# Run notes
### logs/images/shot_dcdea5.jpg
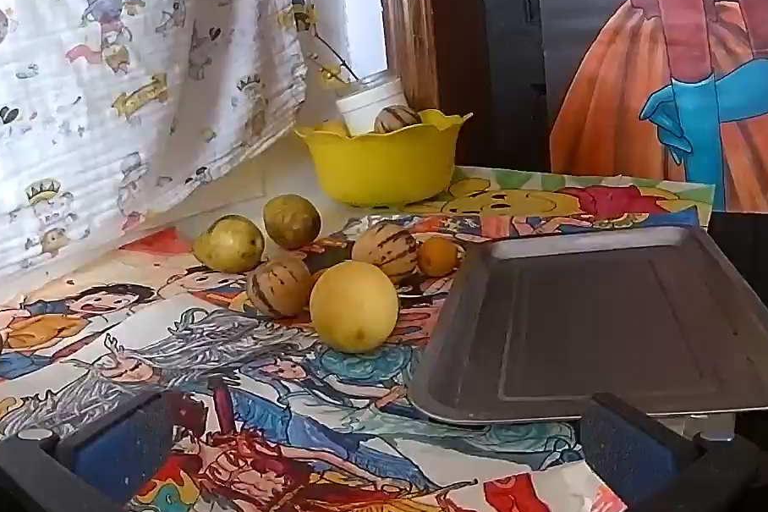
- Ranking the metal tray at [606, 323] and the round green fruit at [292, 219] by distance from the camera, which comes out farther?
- the round green fruit
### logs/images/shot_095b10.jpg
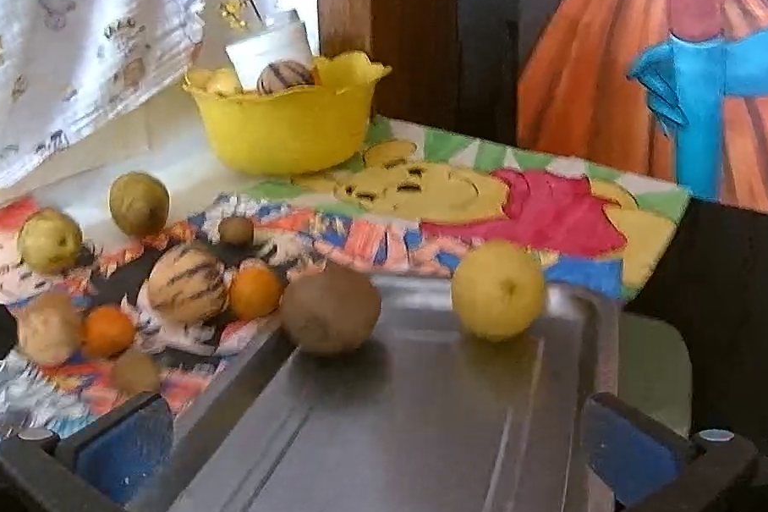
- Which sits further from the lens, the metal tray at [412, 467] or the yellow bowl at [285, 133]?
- the yellow bowl
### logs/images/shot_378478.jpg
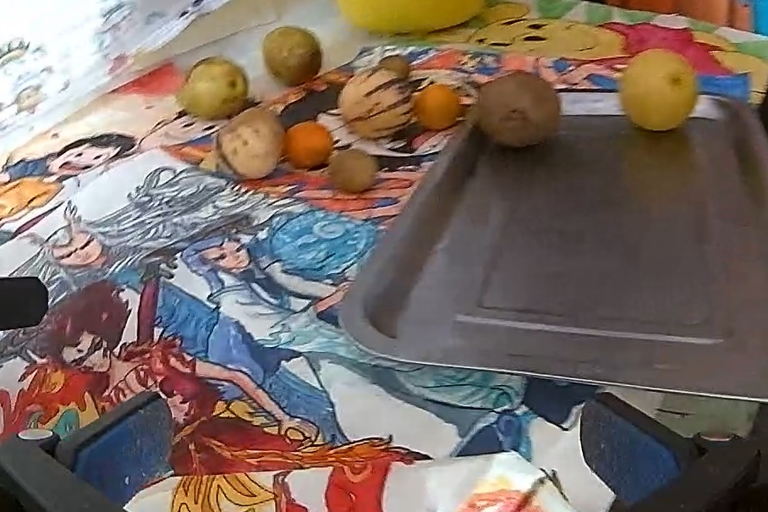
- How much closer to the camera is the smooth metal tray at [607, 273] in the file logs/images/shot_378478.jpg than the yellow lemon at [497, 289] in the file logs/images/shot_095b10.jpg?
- 53 millimeters
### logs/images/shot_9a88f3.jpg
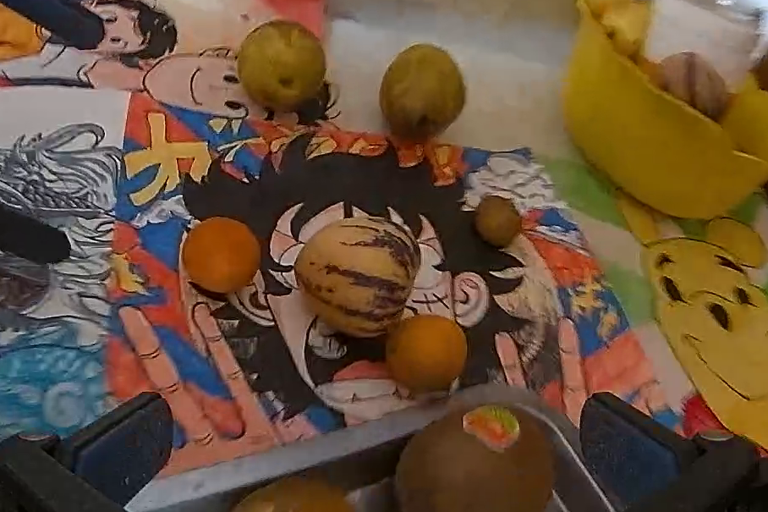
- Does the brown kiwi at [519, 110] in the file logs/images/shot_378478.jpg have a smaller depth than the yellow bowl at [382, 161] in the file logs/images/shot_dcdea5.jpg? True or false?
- true
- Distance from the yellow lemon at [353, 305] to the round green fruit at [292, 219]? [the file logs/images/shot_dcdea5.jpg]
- 253 millimeters
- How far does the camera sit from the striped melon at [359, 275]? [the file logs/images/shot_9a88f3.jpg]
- 248 millimeters
